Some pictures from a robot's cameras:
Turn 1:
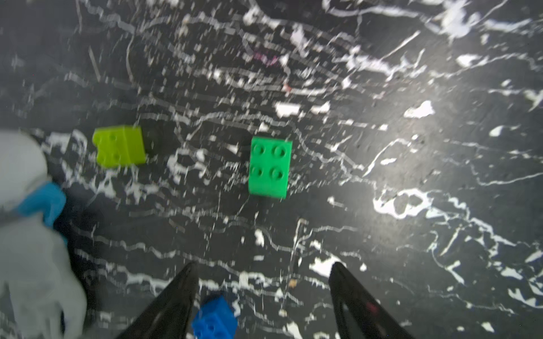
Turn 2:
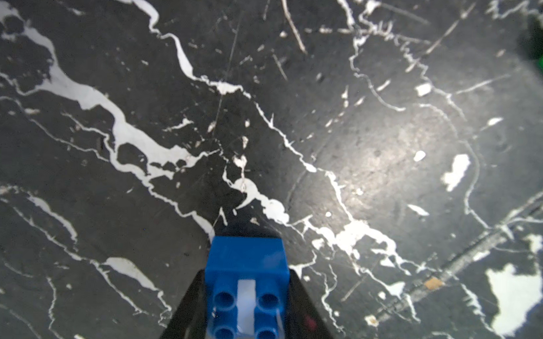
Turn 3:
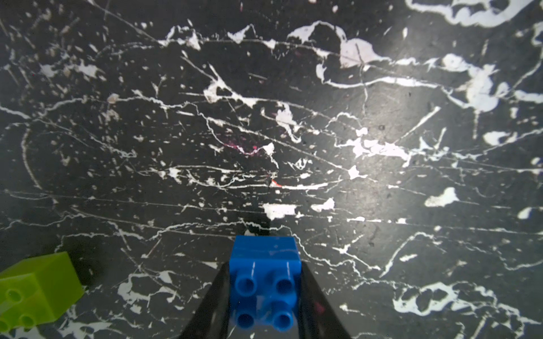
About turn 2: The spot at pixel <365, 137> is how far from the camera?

9.1 cm

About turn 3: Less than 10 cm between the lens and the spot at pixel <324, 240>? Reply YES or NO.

NO

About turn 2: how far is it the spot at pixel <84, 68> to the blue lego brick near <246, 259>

9.1 cm

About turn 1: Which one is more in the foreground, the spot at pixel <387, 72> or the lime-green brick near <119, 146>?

The spot at pixel <387, 72>

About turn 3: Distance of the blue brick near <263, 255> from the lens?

8.7 cm

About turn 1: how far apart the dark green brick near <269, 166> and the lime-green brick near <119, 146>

13.4 cm

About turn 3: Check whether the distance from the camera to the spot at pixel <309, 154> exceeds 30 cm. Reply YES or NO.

NO

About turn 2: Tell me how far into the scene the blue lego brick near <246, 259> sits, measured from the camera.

8.9 cm

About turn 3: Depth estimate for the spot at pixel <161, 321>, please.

13.5 cm

